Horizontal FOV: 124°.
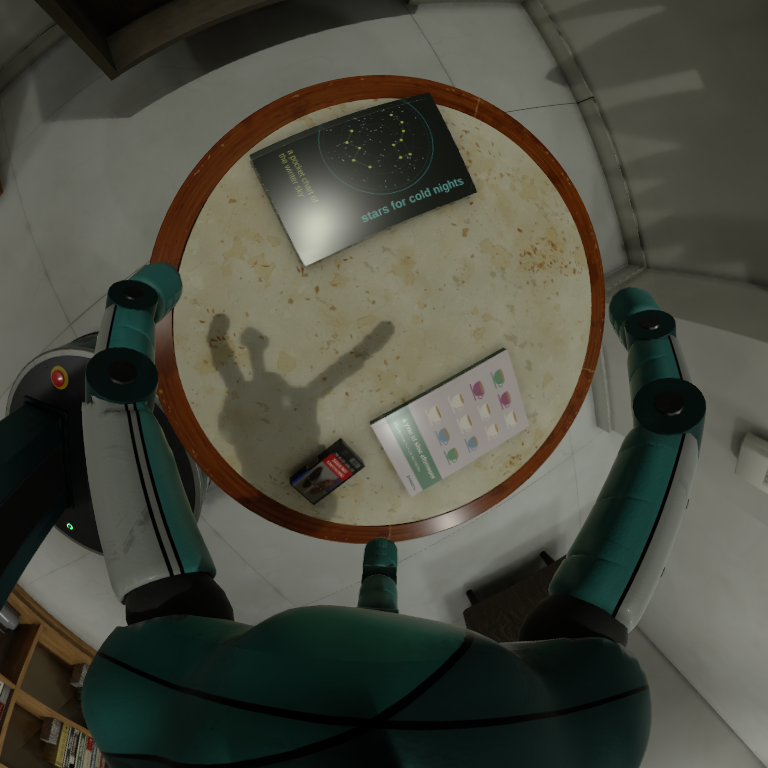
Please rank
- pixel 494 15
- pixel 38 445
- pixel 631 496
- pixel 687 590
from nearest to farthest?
pixel 631 496 → pixel 38 445 → pixel 494 15 → pixel 687 590

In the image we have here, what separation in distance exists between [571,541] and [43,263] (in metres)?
2.254

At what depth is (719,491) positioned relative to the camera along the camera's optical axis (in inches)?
26.09

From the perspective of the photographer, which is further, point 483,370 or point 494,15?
point 494,15

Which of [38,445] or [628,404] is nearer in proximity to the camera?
[38,445]

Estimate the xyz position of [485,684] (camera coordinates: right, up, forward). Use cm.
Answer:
(0.9, -2.6, 2.2)

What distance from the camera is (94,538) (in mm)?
590

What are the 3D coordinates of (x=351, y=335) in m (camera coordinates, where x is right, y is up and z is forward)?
(-0.037, 0.055, 0.398)

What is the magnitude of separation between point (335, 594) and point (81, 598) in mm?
1103

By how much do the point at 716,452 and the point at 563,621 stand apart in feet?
3.546

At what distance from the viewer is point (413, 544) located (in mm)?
1136

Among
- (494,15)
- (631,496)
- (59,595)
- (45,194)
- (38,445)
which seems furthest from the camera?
(59,595)

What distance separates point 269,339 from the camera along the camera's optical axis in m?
0.376

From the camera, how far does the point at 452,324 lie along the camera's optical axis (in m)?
0.425

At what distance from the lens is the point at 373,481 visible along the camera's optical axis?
46.6 centimetres

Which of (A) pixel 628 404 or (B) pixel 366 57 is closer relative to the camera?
(B) pixel 366 57

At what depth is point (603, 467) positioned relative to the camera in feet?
4.279

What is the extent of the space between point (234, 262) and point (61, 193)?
30.95 inches

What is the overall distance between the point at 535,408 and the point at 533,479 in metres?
0.824

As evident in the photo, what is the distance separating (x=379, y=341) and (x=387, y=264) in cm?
9.0

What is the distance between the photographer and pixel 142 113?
54.5 cm

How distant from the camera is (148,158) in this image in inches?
23.42

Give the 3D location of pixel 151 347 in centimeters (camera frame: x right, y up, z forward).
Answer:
(-6.2, 1.0, 8.0)
